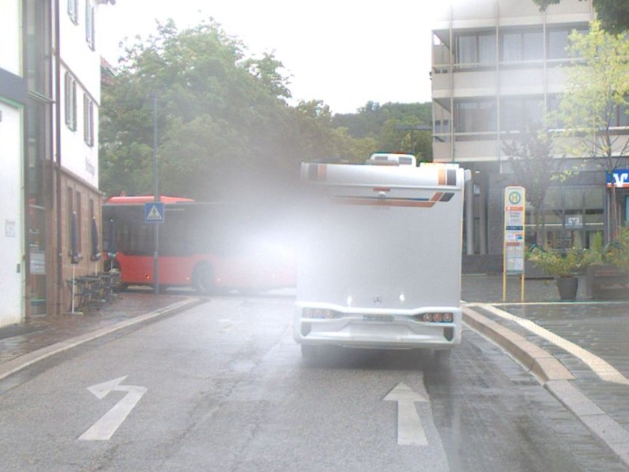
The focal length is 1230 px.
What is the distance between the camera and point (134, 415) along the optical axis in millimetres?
11453

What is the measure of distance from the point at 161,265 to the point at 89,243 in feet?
25.8

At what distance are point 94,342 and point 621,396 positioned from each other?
10181 mm

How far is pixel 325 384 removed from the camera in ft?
46.7

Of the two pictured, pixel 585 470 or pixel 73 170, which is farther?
pixel 73 170

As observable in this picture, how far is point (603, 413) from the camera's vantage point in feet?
38.1

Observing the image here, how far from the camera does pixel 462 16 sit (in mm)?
65337

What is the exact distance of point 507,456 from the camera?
377 inches

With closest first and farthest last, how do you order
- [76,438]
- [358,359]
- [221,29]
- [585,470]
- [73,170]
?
[585,470]
[76,438]
[358,359]
[73,170]
[221,29]

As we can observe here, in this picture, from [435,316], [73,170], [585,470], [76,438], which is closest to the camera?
[585,470]

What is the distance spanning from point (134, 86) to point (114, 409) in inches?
1979

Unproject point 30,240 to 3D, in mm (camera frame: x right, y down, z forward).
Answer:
(-5476, 84, 24373)

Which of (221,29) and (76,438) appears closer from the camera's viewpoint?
(76,438)

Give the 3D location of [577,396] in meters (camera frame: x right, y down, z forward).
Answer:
(2.85, 1.66, 13.09)

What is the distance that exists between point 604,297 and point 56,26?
15575 mm

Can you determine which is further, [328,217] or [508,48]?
[508,48]

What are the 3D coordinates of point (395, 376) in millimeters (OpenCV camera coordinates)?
(1030, 1694, 15503)

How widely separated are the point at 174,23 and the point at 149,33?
138cm

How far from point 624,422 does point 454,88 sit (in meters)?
55.4

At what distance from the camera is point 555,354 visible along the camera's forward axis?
1671 centimetres

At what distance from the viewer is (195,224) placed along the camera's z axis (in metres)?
38.4

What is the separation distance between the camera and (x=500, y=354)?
61.7 feet

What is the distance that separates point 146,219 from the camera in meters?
37.8
